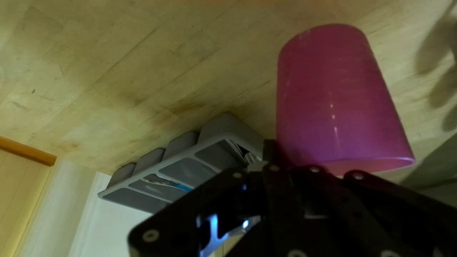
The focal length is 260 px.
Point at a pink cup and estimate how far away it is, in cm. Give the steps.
Position in the image: (337, 98)
Edges: (276, 128), (387, 86)
Span in pixels = sqrt((387 - 276)^2 + (128 - 86)^2) = 119 px
Physical span ≈ 6.7 cm
Depth = focal length * physical span / span in pixels = 260 * 6.7 / 119 = 14.6 cm
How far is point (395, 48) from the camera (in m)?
0.223
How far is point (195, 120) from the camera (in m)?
0.307
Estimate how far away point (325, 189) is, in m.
0.103
